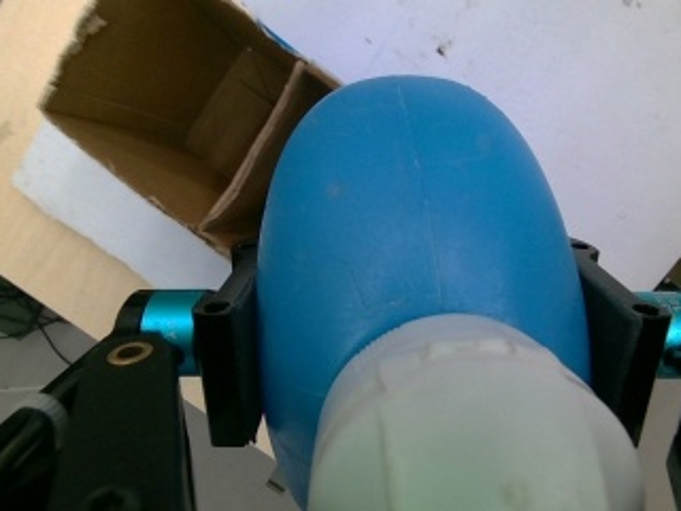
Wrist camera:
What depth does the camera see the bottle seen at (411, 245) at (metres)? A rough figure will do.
Roughly 0.08 metres from the viewpoint.
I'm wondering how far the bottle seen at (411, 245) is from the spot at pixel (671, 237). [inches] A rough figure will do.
It comes to 15 inches.
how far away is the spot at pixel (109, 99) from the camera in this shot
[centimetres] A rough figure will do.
Estimated at 28 centimetres.
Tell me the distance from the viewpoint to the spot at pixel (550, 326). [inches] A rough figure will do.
Somewhere near 3 inches.
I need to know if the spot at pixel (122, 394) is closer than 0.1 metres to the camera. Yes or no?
yes
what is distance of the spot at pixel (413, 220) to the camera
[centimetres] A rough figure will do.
I'd say 8 centimetres.
